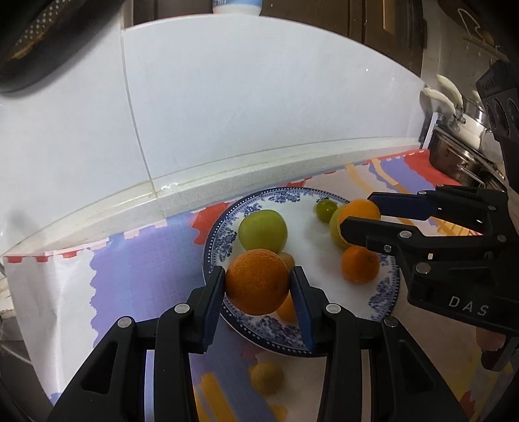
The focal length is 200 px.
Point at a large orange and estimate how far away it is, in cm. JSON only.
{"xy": [256, 279], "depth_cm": 10.1}
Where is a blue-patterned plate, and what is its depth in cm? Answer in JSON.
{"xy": [310, 245], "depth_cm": 22.1}
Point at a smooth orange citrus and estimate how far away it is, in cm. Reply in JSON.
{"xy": [359, 263], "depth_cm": 16.6}
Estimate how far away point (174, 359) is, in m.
0.047
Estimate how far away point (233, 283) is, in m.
0.102
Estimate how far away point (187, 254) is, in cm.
21.0
